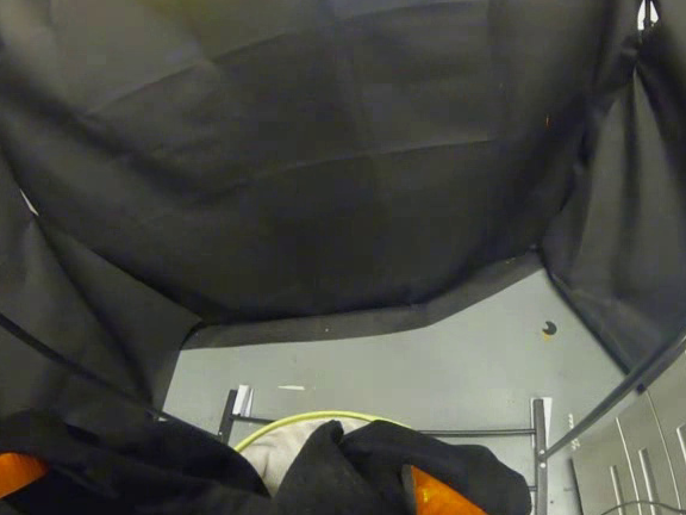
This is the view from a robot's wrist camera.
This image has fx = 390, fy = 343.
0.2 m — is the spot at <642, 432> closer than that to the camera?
no
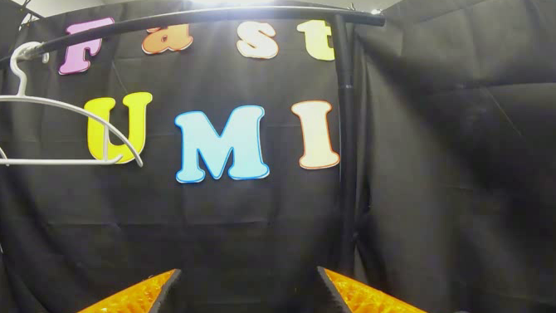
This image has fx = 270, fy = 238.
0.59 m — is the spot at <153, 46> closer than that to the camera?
no
